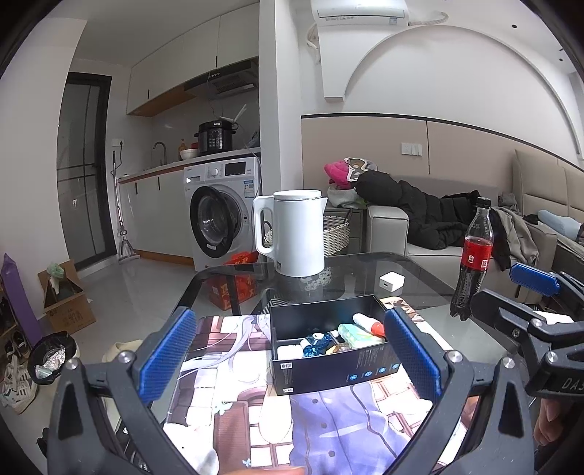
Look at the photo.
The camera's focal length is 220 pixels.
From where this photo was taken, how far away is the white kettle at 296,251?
59.5cm.
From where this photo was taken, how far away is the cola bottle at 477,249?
29.9cm.
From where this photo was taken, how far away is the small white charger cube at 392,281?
50.0cm.
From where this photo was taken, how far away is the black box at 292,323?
35.3cm.
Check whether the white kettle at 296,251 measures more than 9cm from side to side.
Yes.
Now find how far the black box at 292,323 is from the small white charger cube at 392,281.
28.8cm.
